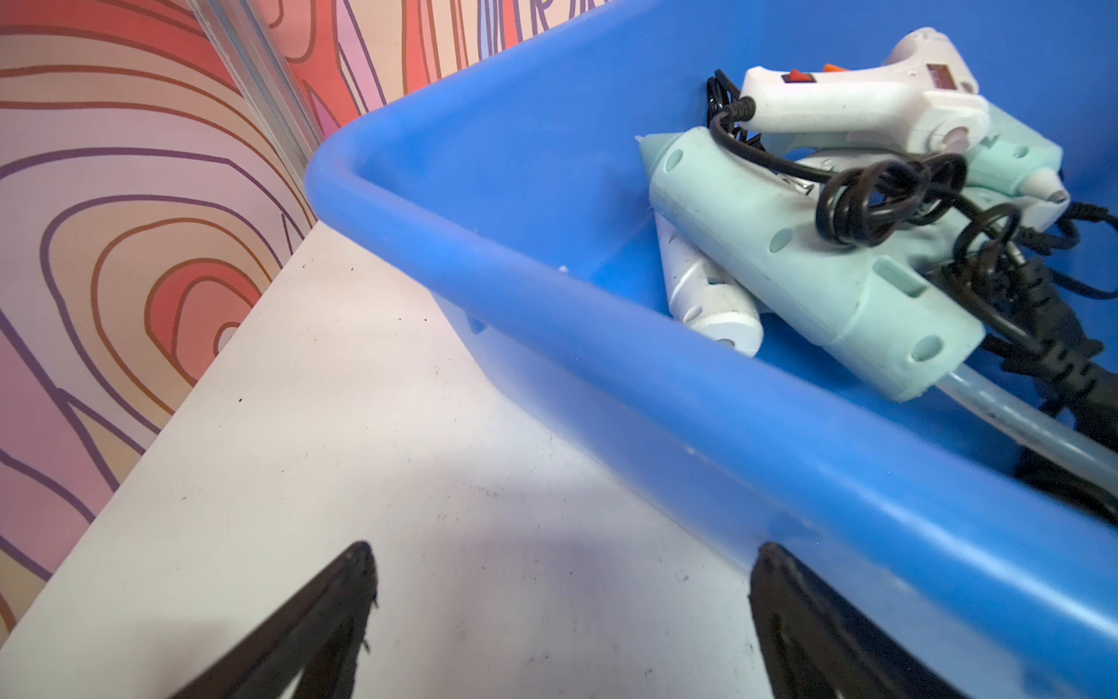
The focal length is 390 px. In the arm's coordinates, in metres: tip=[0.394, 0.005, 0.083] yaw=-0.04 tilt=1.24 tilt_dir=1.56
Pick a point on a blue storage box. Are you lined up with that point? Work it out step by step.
Blue storage box: at (487, 183)
Where the gripper would land, going straight down: (580, 627)
Offset right in the picture ≈ -0.033 m
Offset up in the picture ≈ 0.155 m
Picture right, in the arm's axes = (cos(yaw), sin(yaw)) = (cos(-0.04), sin(-0.04)) = (0.999, -0.040)
Picture up, in the arm's axes = (-sin(yaw), cos(yaw)) = (0.040, 0.999)
Move = offset right · picture right + offset up · picture up = -0.033 · (0.999, -0.040) + 0.155 · (0.040, 0.999) = (-0.027, 0.156) m
Target = tip + move = (0.394, 0.005) + (-0.027, 0.156) = (0.367, 0.161) m
Length of the move = √((-0.027)² + 0.156²) = 0.158 m
Lined up (within 0.02 m)? 0.158 ≥ 0.02, so no
